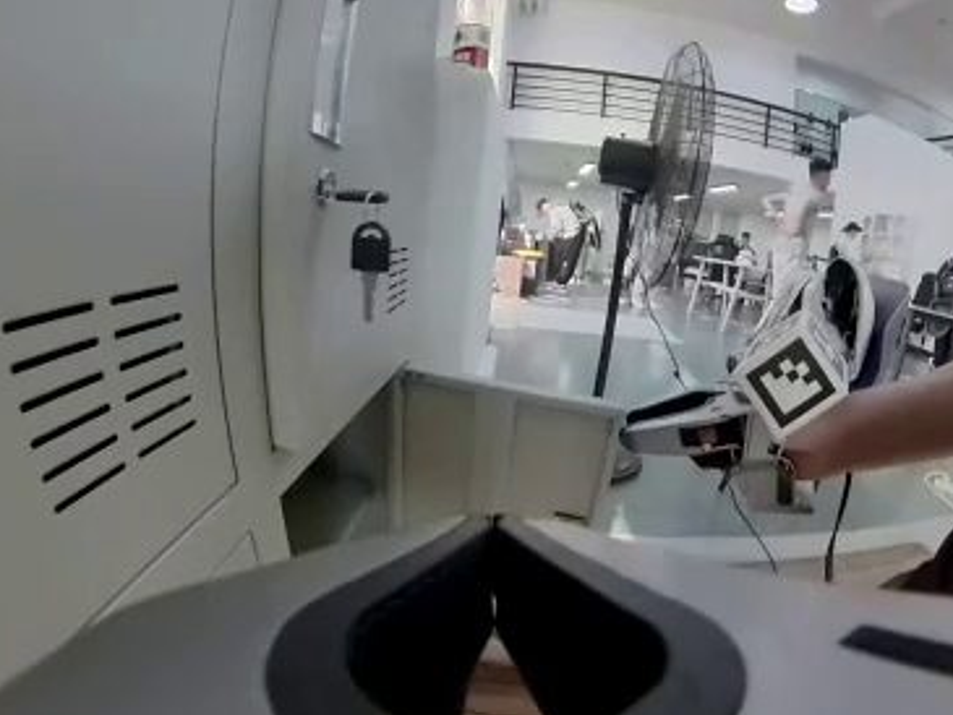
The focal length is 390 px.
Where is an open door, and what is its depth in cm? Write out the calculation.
Location: (518, 447)
Opposite edges: (385, 447), (606, 466)
Apparent span = sqrt((606 - 385)**2 + (466 - 447)**2) = 222 px
True span ~ 26.5 cm
Distance from the camera = focal length * true span / apparent span = 390 * 26.5 / 222 = 46.6 cm
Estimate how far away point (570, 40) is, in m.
5.005
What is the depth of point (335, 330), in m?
0.243
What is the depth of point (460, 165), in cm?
46.7
